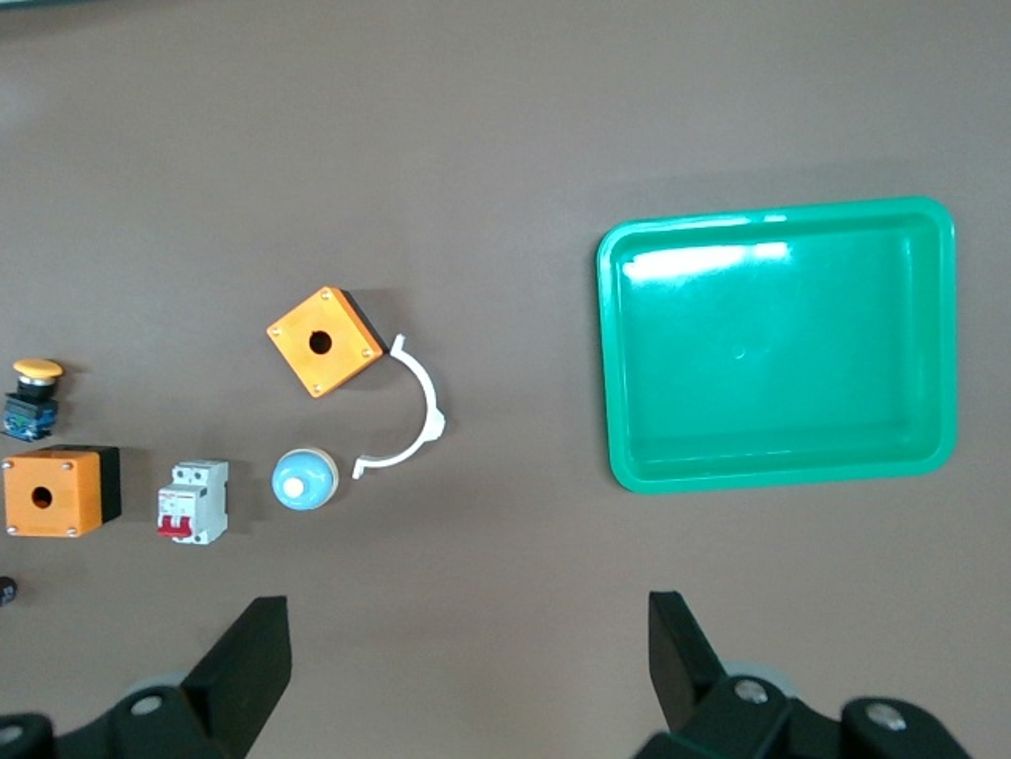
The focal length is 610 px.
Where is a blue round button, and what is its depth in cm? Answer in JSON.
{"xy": [304, 481], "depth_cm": 59.9}
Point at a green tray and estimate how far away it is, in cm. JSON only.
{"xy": [777, 340], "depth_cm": 60.4}
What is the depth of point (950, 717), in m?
0.64
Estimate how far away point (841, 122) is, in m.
0.58
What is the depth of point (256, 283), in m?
0.62
